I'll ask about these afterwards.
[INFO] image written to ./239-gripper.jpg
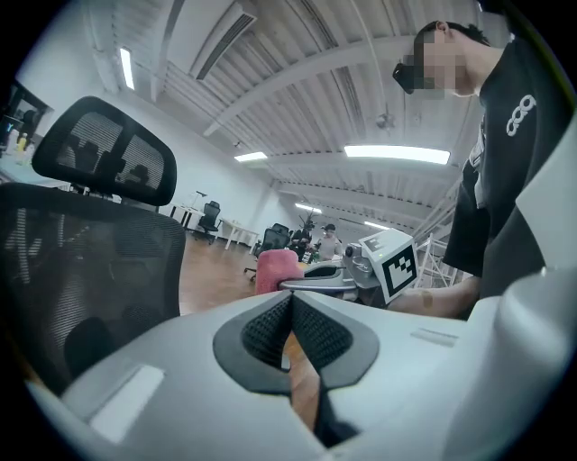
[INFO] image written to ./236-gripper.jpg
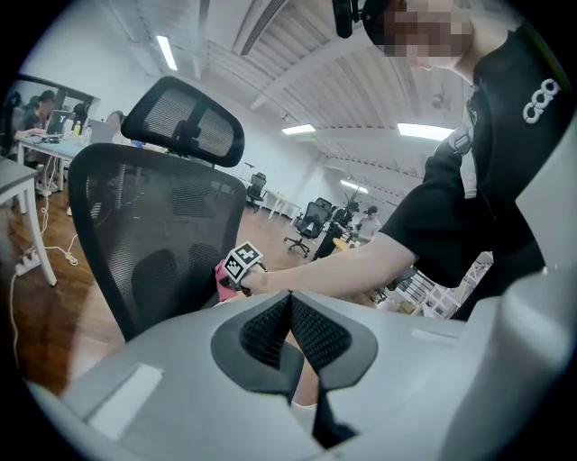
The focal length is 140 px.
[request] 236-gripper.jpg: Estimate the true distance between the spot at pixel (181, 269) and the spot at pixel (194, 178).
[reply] Estimated: 0.25 meters.
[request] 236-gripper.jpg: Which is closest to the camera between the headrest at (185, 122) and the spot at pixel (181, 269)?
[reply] It looks like the headrest at (185, 122) is nearer.
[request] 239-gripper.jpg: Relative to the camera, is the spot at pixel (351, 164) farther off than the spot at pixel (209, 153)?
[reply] No.
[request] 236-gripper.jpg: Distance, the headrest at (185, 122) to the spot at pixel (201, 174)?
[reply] Best guess: 0.14 meters.
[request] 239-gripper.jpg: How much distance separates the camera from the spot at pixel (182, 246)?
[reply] 0.32 meters, roughly.
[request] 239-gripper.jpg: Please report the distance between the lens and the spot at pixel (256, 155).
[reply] Its depth is about 2.67 meters.
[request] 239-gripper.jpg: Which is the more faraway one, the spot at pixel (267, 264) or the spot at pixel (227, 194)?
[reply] That's the spot at pixel (227, 194).
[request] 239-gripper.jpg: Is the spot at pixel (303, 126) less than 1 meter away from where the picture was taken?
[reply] No.
